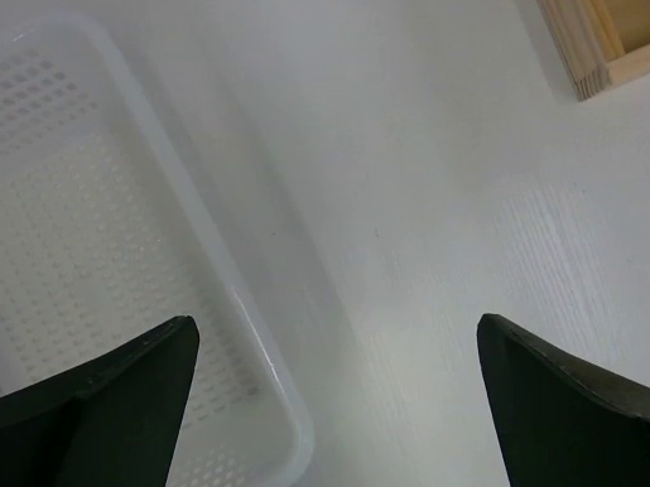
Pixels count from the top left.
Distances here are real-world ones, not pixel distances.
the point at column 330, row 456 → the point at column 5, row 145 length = 36 cm
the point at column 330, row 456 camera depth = 41 cm
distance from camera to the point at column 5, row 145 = 39 cm
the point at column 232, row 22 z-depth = 42 cm
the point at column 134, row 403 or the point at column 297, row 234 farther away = The point at column 297, row 234
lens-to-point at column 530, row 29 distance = 41 cm
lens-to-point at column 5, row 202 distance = 42 cm
